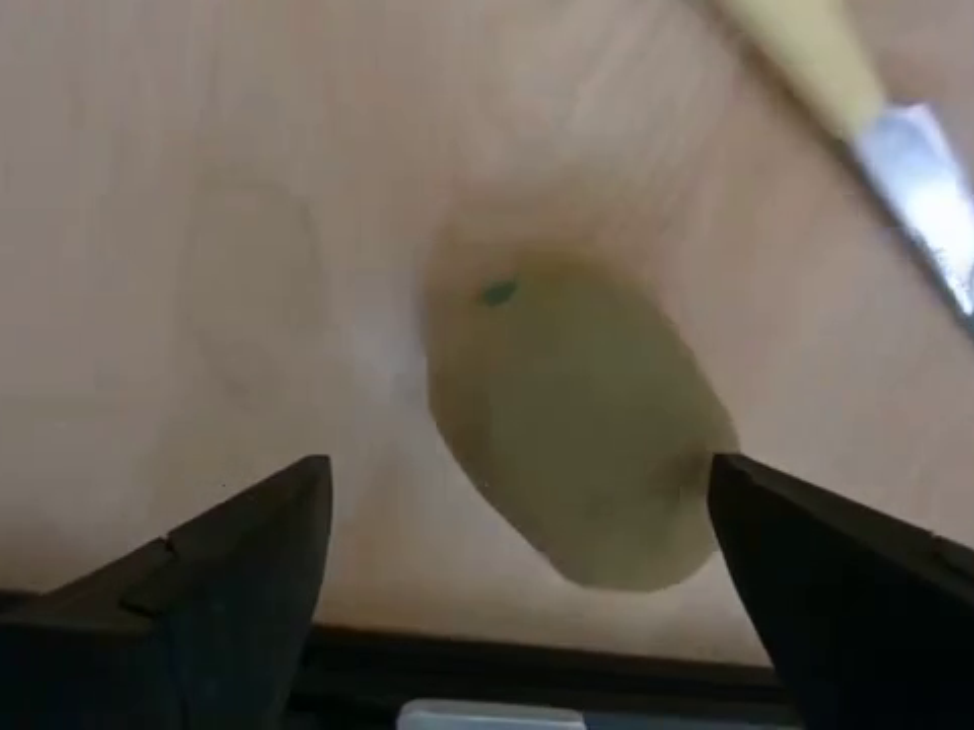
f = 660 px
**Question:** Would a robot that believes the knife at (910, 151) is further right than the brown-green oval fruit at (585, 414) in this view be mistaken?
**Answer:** No.

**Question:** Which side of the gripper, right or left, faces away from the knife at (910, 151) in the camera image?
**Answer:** Left.

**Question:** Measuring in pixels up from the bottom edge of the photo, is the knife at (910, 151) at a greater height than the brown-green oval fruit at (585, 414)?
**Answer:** Yes.

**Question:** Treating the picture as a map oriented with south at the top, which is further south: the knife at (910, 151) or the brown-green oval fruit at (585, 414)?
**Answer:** The knife.

